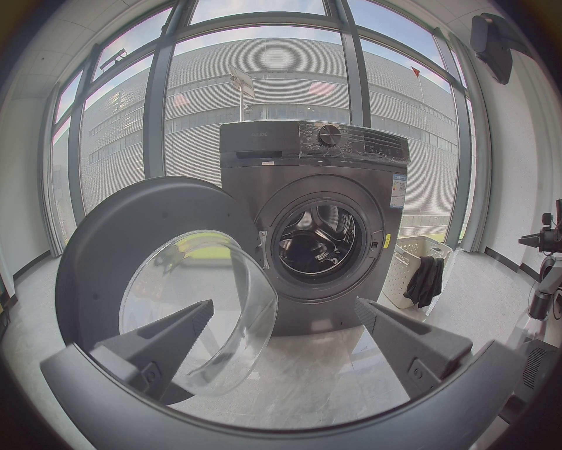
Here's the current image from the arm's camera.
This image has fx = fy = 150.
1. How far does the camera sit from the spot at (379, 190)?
41.0 centimeters
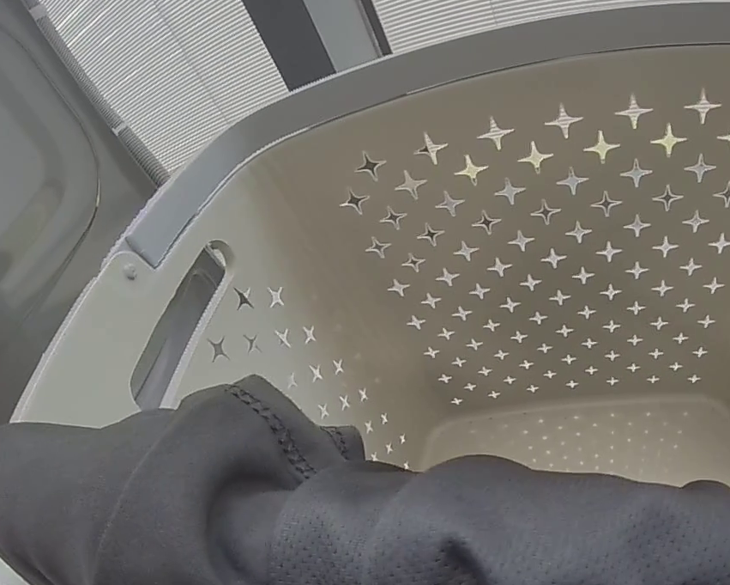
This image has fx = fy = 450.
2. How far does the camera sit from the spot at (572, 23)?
21.0 centimeters
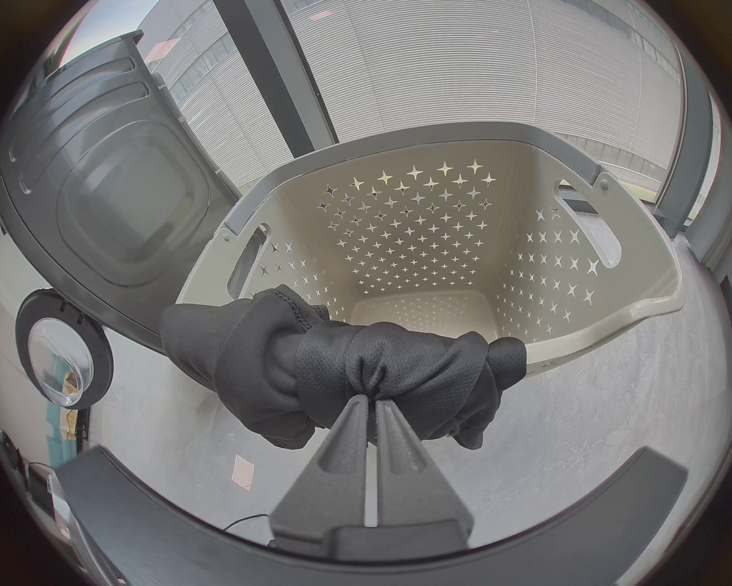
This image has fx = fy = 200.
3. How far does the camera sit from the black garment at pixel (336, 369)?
8.6 centimeters
